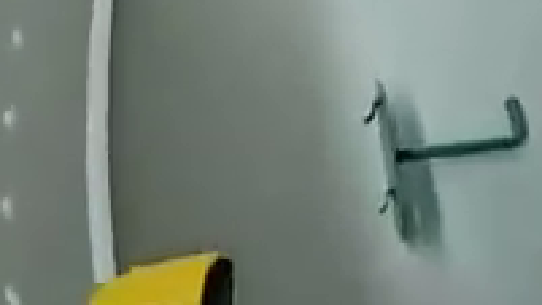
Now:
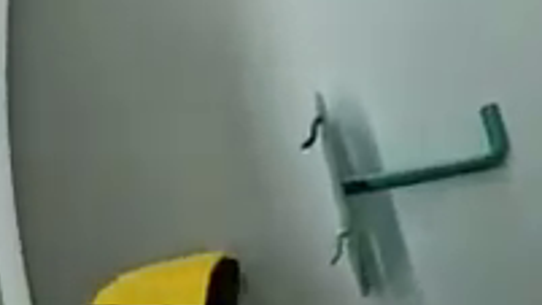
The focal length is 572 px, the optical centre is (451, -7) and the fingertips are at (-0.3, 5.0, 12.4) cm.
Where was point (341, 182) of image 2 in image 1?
[392, 151]
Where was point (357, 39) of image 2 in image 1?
[410, 39]
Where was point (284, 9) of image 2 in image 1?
[351, 14]
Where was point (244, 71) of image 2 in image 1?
[314, 65]
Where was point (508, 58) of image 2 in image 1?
[532, 58]
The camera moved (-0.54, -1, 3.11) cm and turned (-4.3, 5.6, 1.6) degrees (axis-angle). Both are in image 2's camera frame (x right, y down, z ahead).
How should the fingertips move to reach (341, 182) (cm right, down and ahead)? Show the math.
In image 1: (392, 151)
Lens distortion: noticeable, but triangulation still works here
Without the rotation = (392, 151) rotated by (4.3, -5.6, -1.6) degrees = (340, 110)
Disparity in y = 110 − 182 = -72 px
Pixels from centre = 110 − (-7) = 117 px
Depth = (focal length × move down − pixels from centre × move ahead) / disparity = (572 × (-1) − 117 × 3.11) / (-72) = (-572 − 363.87) / (-72) = -935.87 / (-72) = 13.0 cm
Right of the camera ≈ -2.6 cm
Down from the camera ≈ 4.5 cm
Offset = (right, down, depth) − fingertips = (-2.6, 4.5, 13.0) − (-0.3, 5.0, 12.4) = (-2.3, -0.5, 0.6) cm
Would closing now pinch that exact spot? maybe
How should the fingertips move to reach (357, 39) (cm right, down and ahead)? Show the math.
In image 1: (410, 39)
Lens distortion: small
Without the rotation = (410, 39) rotated by (4.3, -5.6, -1.6) degrees = (354, -2)
Disparity in y = -2 − 39 = -41 px
Pixels from centre = -2 − (-7) = 5 px
Depth = (focal length × move down − pixels from centre × move ahead) / disparity = (572 × (-1) − 5 × 3.11) / (-41) = (-572 − 15.55) / (-41) = -587.55 / (-41) = 14.3 cm
Right of the camera = (x − centre x) × depth / focal length = (357 − 451) × 14.3 / 572 = -2.4 cm
Down from the camera = (y − centre y) × depth / focal length = (39 − (-7)) × 14.3 / 572 = 1.2 cm
Offset = (right, down, depth) − fingertips = (-2.4, 1.2, 14.3) − (-0.3, 5.0, 12.4) = (-2.1, -3.8, 1.9) cm
Would closing now pinch that exact spot? no
